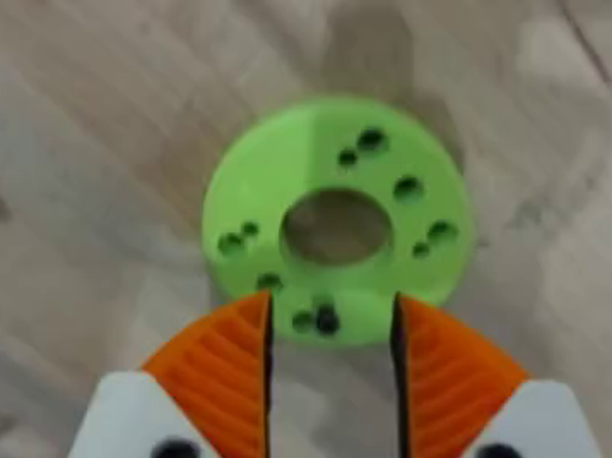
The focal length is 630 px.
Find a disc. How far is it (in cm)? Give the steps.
Position in the image: (270, 190)
Edge pixels: (202, 221), (470, 221)
Span in the image = 470 - 202 = 268 px
Physical span ~ 8.9 cm
Depth = focal length * physical span / span in the image = 630 * 8.9 / 268 = 20.9 cm
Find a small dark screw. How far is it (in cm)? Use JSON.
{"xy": [323, 320], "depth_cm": 22.1}
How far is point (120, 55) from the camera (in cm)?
19.9
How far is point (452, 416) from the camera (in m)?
0.136
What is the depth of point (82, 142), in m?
0.213
